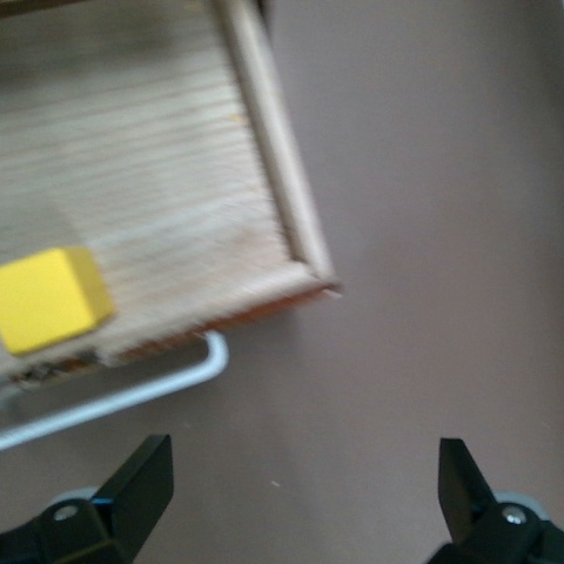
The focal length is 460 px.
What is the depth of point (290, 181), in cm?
28.9
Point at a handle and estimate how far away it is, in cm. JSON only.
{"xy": [150, 388], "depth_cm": 29.3}
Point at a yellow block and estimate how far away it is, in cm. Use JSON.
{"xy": [44, 299], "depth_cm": 25.7}
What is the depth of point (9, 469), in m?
0.40
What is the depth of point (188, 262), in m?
0.32
